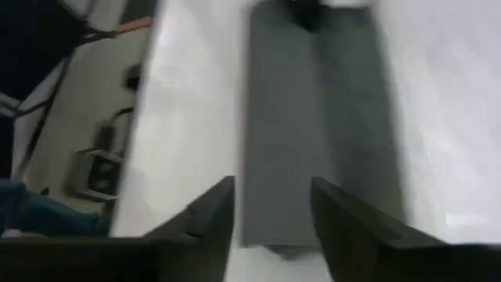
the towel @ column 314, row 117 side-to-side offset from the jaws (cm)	4 right
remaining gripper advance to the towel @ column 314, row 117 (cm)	12
